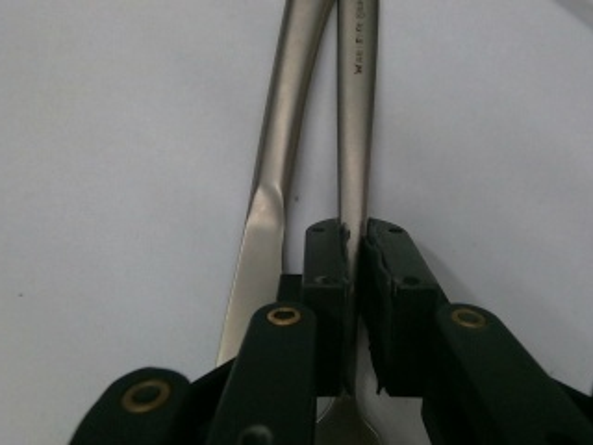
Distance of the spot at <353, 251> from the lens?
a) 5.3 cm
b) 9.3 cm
b

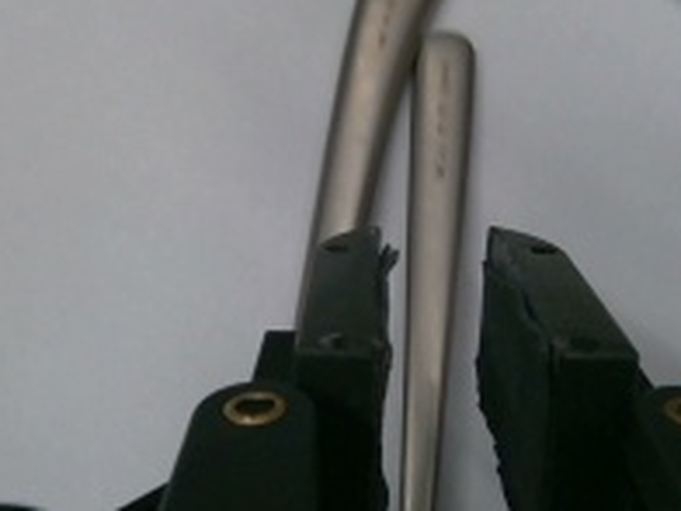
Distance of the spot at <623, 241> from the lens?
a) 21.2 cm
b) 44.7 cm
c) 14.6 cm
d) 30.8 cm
c

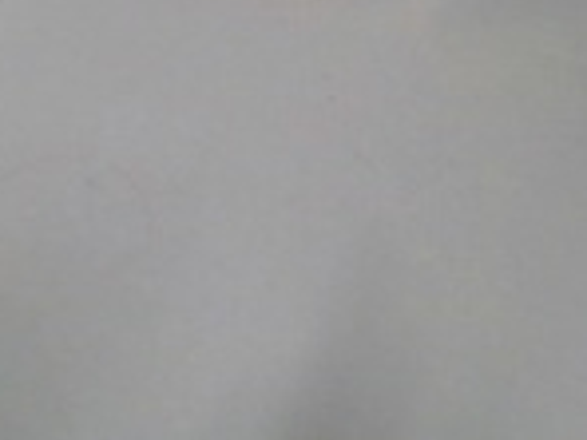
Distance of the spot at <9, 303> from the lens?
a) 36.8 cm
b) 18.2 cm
b

